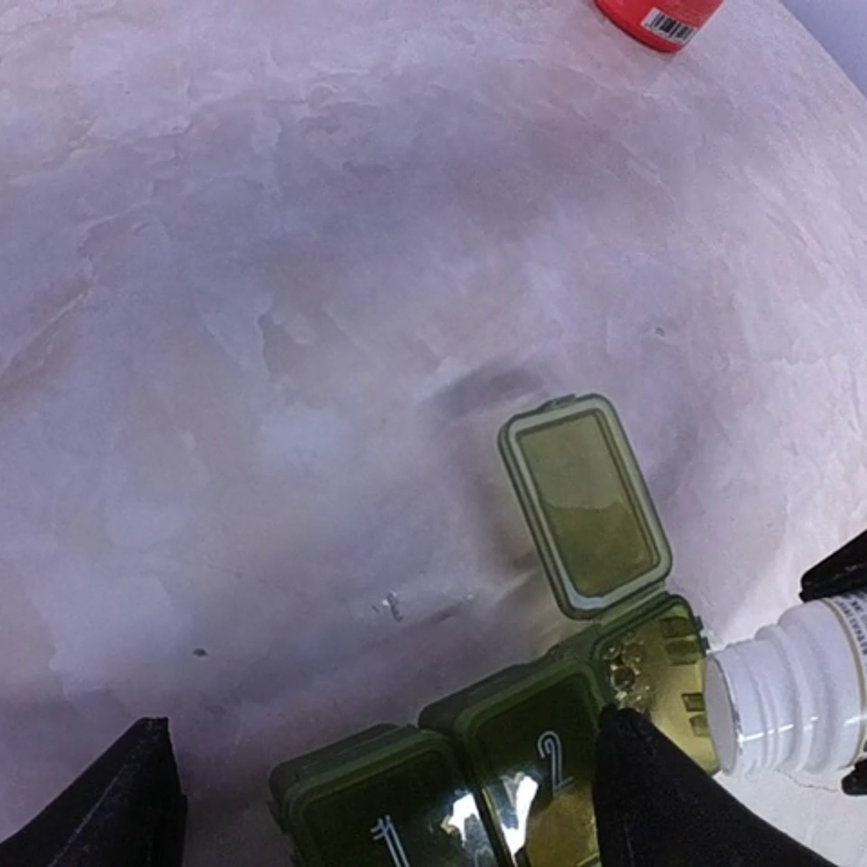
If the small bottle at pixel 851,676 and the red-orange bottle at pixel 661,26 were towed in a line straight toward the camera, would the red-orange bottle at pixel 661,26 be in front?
No.
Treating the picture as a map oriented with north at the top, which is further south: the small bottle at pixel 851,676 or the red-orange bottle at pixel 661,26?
The small bottle.
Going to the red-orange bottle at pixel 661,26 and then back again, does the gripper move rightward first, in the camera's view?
Yes.
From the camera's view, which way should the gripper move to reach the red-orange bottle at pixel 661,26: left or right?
Right.
